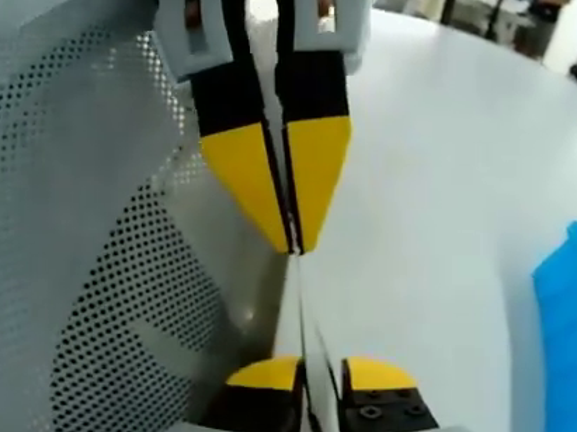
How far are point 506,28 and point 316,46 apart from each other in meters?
2.442

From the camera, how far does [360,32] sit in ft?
0.285

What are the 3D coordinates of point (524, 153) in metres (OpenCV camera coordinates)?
(0.243, -0.065, 0.233)

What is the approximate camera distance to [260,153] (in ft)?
0.316

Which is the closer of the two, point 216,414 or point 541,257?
point 216,414

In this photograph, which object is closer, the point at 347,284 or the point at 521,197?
the point at 347,284

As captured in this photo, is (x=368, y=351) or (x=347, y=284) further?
(x=347, y=284)

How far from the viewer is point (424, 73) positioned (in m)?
0.319

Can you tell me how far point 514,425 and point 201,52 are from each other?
0.233 m

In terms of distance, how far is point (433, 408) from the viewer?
0.370ft

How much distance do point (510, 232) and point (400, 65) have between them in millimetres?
258

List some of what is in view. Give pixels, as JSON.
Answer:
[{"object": "tweezers", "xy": [305, 358]}]

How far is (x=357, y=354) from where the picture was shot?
133mm

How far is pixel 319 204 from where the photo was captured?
0.101 m

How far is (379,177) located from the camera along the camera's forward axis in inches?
8.03

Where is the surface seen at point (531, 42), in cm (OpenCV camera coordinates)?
(181.5, -134.6, 140.6)

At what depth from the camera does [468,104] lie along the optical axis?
28.0 centimetres

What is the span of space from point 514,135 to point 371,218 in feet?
0.745
